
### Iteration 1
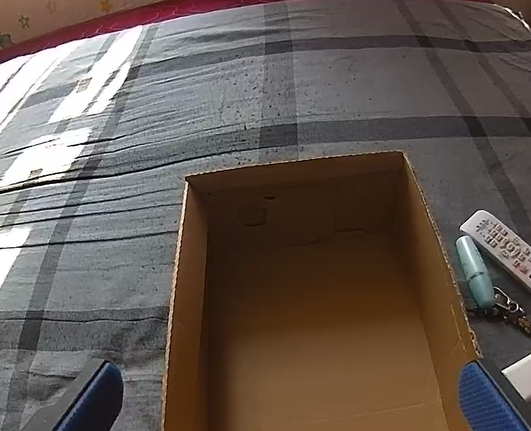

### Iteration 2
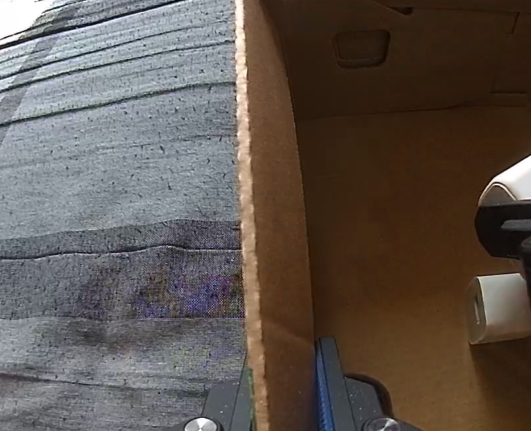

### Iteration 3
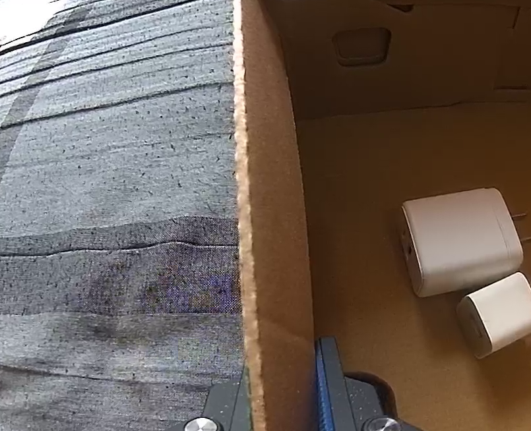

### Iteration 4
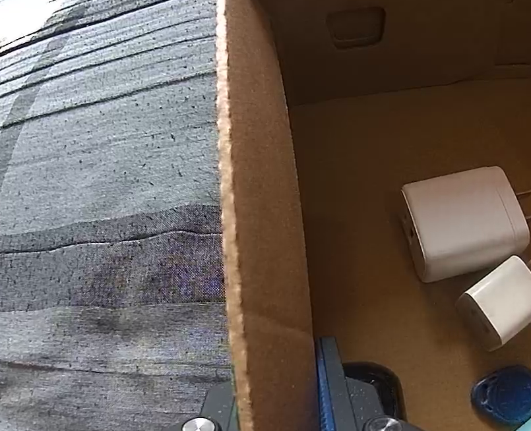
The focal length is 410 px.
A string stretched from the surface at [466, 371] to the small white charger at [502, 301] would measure 3.7 centimetres.
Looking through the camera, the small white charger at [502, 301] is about 13.9 centimetres away.
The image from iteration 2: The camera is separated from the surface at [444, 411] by 15.4 centimetres.
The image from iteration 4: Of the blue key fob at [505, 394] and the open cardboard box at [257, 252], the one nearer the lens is the open cardboard box.
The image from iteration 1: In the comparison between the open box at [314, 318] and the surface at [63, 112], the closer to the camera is the open box at [314, 318].
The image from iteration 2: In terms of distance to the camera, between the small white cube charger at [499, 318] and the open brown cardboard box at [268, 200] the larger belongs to the small white cube charger.
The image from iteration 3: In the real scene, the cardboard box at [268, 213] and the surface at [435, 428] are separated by 12.7 centimetres, point to point.
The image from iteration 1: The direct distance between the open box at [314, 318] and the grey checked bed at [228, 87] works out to 47.7 centimetres.
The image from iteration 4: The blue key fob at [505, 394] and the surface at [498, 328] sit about 3.5 centimetres from each other.
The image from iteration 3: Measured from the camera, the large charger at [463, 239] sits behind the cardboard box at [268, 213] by 6.0 centimetres.
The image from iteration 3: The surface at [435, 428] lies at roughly 15.0 centimetres from the camera.
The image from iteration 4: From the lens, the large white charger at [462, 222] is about 15.7 centimetres away.
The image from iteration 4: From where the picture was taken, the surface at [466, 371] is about 15.2 centimetres away.
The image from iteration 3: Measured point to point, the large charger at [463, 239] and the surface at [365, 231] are 5.2 centimetres apart.
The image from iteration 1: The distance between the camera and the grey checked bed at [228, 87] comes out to 71.8 centimetres.
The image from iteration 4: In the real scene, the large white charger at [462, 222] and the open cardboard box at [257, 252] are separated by 10.8 centimetres, point to point.
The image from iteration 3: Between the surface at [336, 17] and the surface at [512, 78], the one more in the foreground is the surface at [336, 17].
